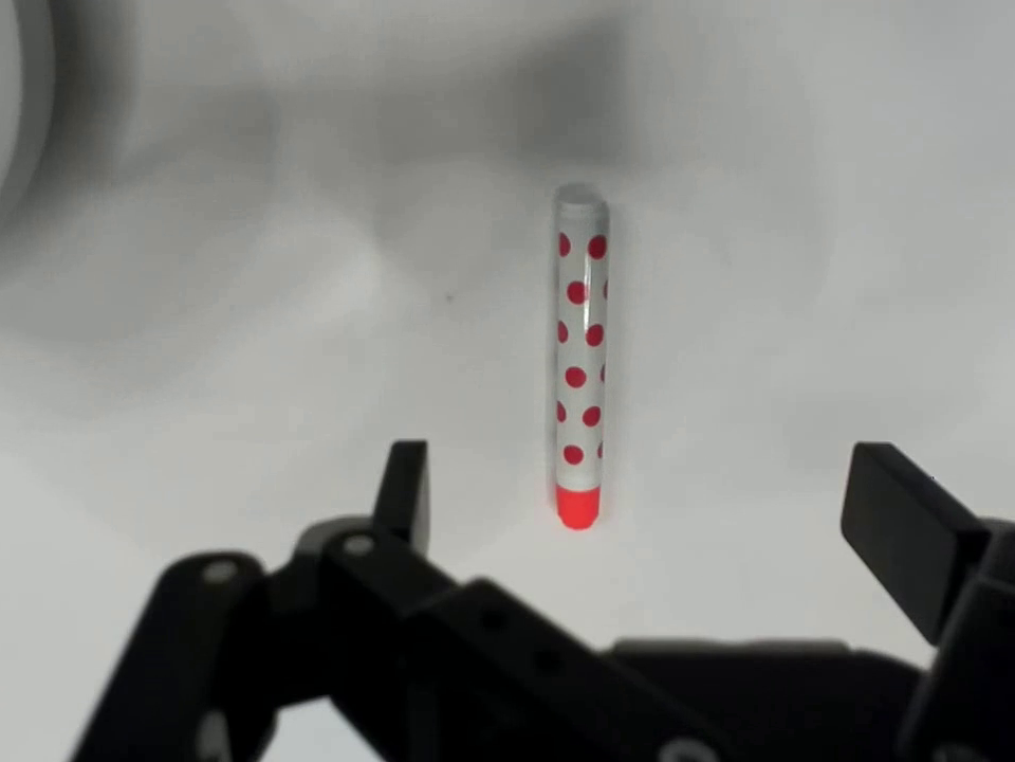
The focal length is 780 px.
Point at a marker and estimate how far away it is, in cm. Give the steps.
Position in the image: (580, 354)
Edges: (579, 529), (581, 186)
Span in the image = sqrt((581 - 579)**2 + (529 - 186)**2) = 343 px
Actual span ~ 13.4 cm
Distance = focal length * actual span / span in the image = 780 * 13.4 / 343 = 30.5 cm
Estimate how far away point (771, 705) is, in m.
0.086
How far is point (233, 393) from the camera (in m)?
0.293
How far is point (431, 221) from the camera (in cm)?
27.1
